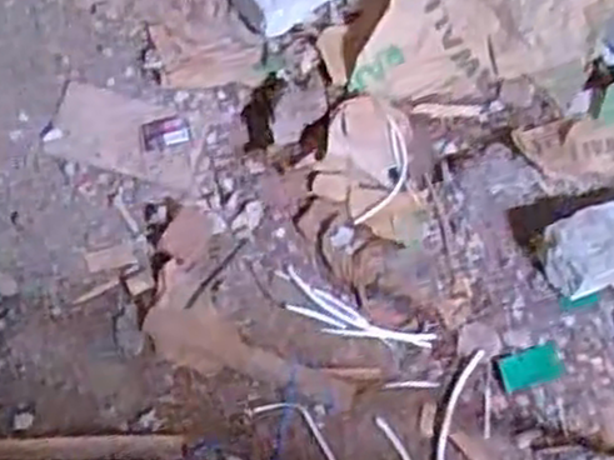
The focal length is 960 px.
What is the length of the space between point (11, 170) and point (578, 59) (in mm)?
938

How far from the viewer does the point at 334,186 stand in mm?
1527

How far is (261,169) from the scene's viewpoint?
155.2cm

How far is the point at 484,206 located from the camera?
1.530 metres

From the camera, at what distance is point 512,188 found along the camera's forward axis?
1539mm

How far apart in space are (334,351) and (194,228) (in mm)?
298

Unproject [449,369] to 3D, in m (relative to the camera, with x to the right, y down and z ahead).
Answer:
(0.209, 0.206, 1.420)

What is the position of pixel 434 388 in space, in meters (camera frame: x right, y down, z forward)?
(0.187, 0.232, 1.414)

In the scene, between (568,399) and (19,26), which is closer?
(568,399)

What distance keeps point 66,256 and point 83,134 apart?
0.218 m

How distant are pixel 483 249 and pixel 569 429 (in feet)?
0.972

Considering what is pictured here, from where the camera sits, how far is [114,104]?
159.4 cm

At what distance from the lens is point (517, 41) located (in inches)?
63.37

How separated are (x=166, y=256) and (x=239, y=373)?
218mm

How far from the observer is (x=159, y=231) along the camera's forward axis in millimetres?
1508

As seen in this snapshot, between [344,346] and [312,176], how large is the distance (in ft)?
0.923

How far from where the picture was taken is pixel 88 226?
4.915 feet

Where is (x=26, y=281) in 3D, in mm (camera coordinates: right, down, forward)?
(-428, 79, 1441)

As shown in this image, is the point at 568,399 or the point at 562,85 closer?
the point at 568,399

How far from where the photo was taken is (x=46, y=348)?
4.578ft

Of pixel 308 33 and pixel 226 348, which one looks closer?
pixel 226 348
